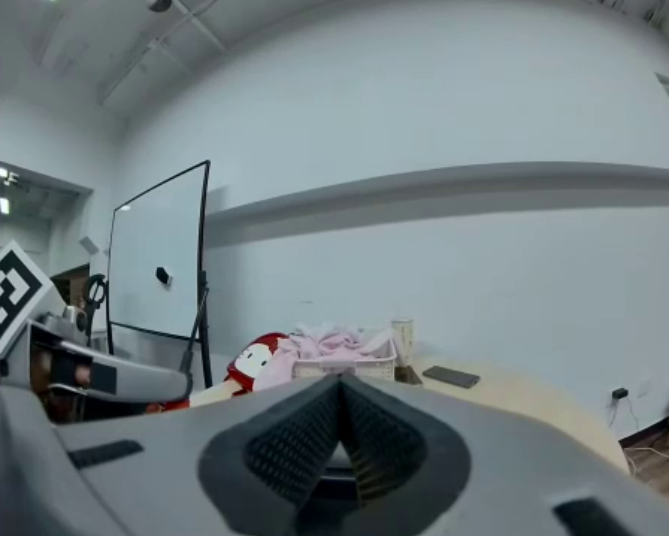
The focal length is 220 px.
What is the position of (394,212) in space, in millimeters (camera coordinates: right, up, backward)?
(269, 247, -968)

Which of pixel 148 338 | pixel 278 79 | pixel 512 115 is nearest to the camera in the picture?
pixel 512 115

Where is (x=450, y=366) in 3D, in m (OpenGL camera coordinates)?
(0.385, -0.331, -0.669)

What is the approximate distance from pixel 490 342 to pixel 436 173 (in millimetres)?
729

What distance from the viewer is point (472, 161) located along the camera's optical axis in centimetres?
74.2

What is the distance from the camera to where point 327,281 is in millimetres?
1057

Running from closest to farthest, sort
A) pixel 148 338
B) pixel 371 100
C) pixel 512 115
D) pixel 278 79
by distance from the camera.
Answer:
pixel 512 115 → pixel 371 100 → pixel 278 79 → pixel 148 338

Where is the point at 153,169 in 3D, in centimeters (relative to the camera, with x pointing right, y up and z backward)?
(-149.5, 80.5, -148.1)

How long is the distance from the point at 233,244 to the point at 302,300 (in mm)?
557

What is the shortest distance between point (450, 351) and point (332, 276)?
61.6cm

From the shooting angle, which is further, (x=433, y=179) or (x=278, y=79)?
(x=278, y=79)

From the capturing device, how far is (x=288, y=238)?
1139mm

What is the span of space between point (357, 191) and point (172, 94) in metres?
2.195

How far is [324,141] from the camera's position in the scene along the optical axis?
0.960m

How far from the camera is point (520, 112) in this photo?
674 millimetres

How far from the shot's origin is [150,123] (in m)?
1.650

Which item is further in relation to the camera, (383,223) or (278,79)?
(278,79)

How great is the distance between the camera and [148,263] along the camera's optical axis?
3.645ft

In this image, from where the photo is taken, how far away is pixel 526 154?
0.666 metres

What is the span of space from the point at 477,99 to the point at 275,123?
0.994 metres

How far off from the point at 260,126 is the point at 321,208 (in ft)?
1.989

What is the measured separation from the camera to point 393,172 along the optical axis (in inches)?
33.22
